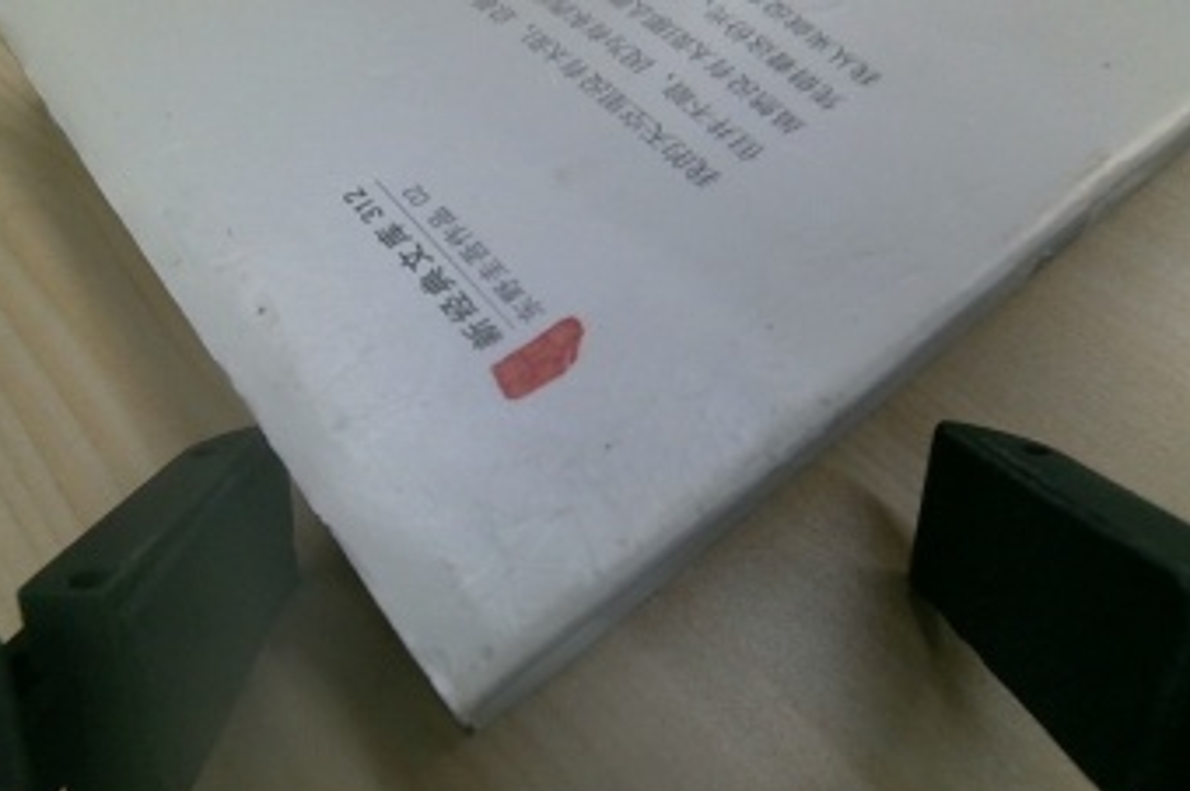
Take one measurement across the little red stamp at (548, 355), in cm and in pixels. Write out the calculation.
Physical size ~ 1.1 cm
Edges: (499, 388), (584, 332)
Size in pixels = sqrt((584 - 499)**2 + (388 - 332)**2) = 102 px
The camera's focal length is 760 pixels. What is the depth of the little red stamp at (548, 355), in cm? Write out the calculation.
Distance = focal length * physical size / size in pixels = 760 * 1.1 / 102 = 8.2 cm
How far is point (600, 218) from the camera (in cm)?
9.0
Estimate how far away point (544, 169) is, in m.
0.093
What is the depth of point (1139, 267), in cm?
12.5
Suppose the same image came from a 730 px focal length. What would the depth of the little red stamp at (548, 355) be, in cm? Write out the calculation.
Distance = focal length * physical size / size in pixels = 730 * 1.1 / 102 = 7.9 cm
